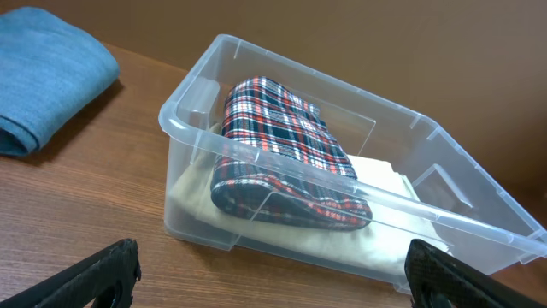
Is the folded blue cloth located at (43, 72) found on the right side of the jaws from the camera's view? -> No
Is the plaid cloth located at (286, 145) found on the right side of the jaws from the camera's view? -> Yes
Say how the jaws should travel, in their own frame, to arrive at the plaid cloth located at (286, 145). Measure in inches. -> Move the gripper 0.5 inches right, 2.0 inches down and 8.0 inches forward.
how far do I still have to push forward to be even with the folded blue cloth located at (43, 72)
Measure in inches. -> Approx. 10.1 inches.
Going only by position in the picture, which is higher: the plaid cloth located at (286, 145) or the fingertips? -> The plaid cloth located at (286, 145) is higher in the picture.
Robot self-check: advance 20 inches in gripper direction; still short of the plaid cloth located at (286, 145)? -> No
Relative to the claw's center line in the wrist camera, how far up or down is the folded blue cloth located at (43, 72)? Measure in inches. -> 0.7 inches up in the wrist view.
